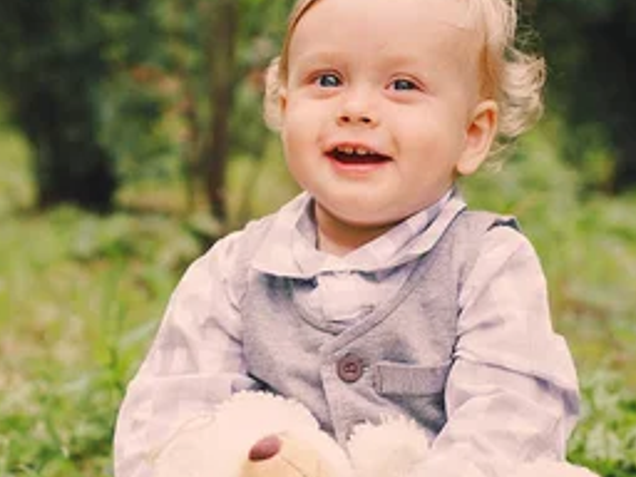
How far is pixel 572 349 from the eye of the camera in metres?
4.16

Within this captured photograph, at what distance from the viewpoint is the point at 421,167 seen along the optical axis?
248 centimetres

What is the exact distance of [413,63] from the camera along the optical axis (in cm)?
247

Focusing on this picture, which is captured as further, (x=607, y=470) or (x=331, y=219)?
(x=607, y=470)

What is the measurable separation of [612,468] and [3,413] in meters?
1.46

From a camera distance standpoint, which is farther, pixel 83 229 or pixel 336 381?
pixel 83 229

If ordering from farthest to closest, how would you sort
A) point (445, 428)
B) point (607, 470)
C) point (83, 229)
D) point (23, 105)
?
point (23, 105) → point (83, 229) → point (607, 470) → point (445, 428)

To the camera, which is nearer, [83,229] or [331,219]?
[331,219]

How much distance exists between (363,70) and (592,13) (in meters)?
5.91

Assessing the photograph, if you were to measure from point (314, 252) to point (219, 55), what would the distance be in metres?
3.29

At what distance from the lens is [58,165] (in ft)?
23.8

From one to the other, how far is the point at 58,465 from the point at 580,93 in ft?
19.3

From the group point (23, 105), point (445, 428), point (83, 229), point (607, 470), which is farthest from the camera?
point (23, 105)

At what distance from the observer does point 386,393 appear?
240cm

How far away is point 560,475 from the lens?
214cm

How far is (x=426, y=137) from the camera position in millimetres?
2471

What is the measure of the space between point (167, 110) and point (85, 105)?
1.11 metres

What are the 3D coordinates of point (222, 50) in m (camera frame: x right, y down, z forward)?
(-0.39, -0.76, 5.71)

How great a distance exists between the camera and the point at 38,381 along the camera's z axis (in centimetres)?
374

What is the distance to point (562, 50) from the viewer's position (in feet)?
27.4

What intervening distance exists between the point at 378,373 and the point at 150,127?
3.97 meters

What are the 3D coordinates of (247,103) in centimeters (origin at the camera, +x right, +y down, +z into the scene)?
(-30, -57, 592)

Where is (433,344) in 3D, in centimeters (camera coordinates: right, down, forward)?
(20, 18, 243)
